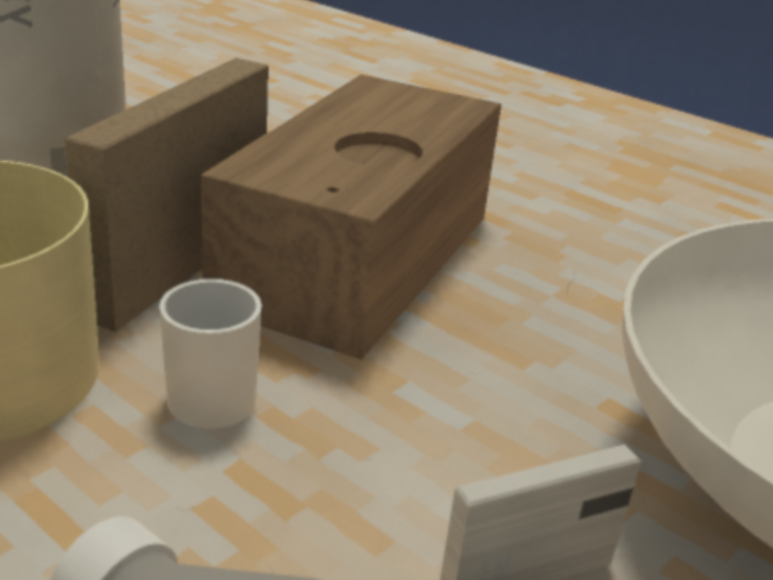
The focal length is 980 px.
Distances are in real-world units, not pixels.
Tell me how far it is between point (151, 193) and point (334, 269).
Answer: 8 cm
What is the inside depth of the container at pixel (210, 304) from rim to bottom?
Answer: 4 cm
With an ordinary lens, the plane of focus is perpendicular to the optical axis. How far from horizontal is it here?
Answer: 59°
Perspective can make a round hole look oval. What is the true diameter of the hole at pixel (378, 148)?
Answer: 4 cm
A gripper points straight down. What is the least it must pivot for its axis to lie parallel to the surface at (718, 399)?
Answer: 58°
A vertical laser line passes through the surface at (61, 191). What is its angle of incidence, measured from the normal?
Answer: 90°
